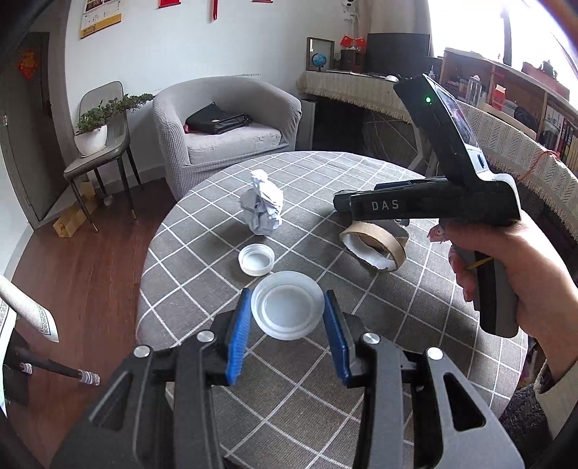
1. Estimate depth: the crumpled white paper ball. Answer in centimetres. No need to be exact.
20 centimetres.
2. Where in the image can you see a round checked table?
column 325, row 378
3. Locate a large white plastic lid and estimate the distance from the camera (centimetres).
column 288, row 305, 12 centimetres
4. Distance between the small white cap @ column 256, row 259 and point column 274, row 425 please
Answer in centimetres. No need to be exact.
approx 14 centimetres
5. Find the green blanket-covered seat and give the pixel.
No green blanket-covered seat in view, so I can't say.
